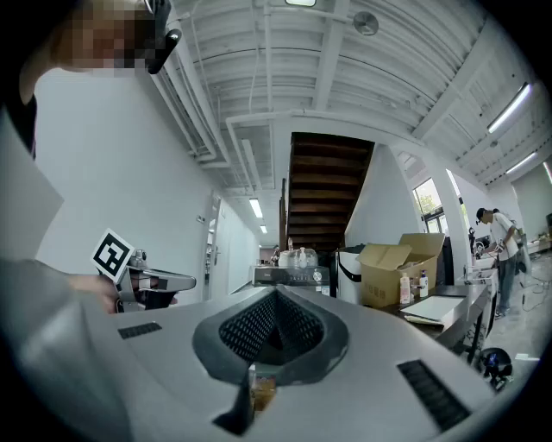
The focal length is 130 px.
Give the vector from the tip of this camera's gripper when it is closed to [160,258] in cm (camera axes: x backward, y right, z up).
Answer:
(-93.8, -118.4, -30.6)

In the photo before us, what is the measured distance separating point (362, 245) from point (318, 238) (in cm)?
115.8

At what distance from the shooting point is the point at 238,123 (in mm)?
1258

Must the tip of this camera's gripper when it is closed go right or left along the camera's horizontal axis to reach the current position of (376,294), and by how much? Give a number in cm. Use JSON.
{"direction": "right", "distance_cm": 87.4}

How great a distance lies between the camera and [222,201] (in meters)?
2.370

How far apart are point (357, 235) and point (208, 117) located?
2.846 meters

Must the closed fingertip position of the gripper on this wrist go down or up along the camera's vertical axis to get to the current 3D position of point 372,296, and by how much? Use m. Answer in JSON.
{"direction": "down", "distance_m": 0.624}

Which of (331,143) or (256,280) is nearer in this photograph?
(256,280)

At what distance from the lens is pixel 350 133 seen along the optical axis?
4.276 ft

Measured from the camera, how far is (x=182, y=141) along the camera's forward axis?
4.094 ft

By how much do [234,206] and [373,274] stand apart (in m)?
3.027

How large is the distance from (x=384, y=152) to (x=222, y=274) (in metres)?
3.403

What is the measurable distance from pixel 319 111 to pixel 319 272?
1.590 meters

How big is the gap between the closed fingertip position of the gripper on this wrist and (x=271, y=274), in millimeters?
928

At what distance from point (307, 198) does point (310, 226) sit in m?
0.651

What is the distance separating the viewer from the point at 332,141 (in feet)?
5.214

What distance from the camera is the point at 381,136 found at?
125.0 cm

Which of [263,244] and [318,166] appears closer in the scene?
[318,166]

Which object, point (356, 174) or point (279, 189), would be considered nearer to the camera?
point (356, 174)

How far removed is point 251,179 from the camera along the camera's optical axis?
2364 millimetres

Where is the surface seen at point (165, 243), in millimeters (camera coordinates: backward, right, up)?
(-1120, -1189, -208)

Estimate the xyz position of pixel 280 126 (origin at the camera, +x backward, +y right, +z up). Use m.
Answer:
(-1.296, 0.035, 1.110)

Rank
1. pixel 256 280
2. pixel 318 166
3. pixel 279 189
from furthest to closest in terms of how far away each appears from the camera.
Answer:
pixel 279 189 → pixel 318 166 → pixel 256 280

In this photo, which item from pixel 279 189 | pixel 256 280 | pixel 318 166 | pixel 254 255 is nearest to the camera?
pixel 256 280

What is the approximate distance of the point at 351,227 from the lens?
2441mm

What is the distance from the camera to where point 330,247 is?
9.453ft

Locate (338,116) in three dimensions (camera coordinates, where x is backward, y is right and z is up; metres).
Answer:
(-1.127, 0.670, 1.173)
